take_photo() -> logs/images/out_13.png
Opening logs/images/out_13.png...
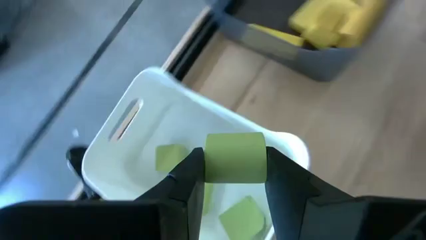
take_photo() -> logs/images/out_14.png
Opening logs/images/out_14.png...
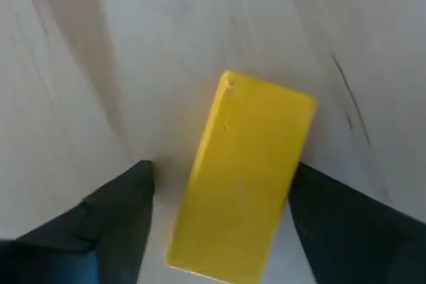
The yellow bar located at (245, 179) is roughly 0.028 metres across.
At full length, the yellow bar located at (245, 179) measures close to 0.057 metres.
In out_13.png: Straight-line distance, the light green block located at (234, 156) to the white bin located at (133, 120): 0.200 metres.
